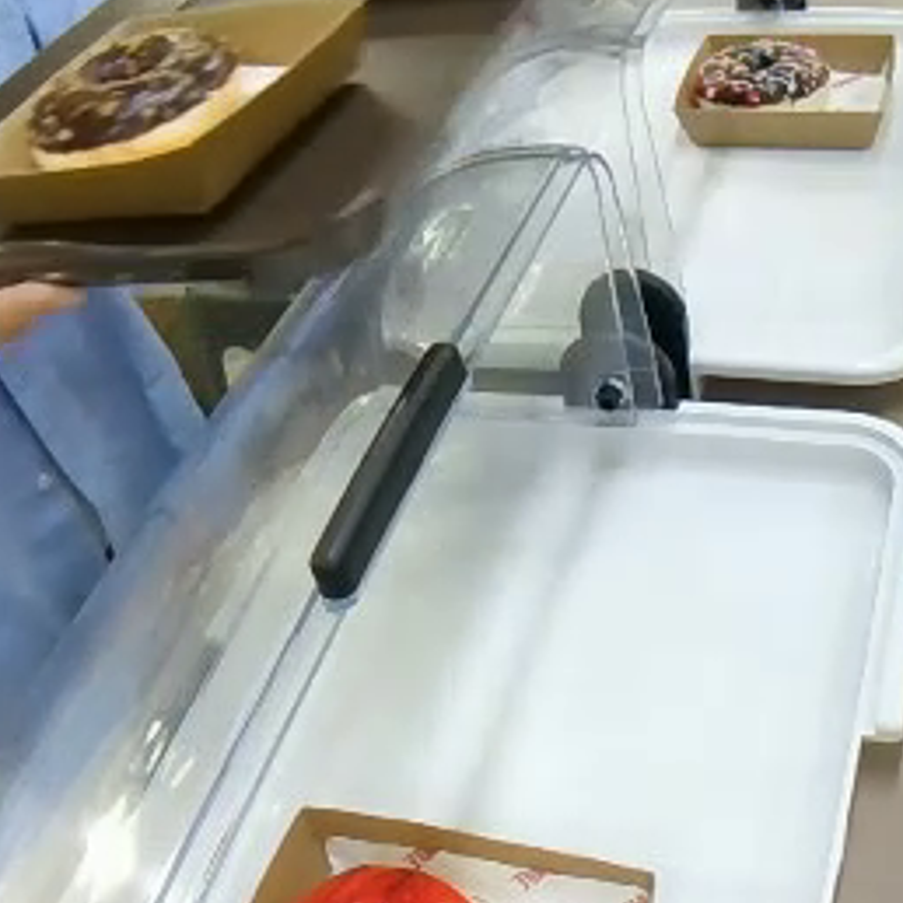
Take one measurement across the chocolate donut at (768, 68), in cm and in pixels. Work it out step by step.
True size ~ 8.6 cm
Opposite edges: (701, 73), (827, 73)
Size in the image = 827 - 701 = 126 px
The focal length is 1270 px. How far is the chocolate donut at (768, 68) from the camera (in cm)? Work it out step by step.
Depth = focal length * true size / size in the image = 1270 * 8.6 / 126 = 86.7 cm
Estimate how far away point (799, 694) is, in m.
0.51
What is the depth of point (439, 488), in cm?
61.5
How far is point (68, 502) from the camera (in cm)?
63.8
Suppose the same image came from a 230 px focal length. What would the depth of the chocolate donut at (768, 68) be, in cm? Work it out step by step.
Depth = focal length * true size / size in the image = 230 * 8.6 / 126 = 15.7 cm
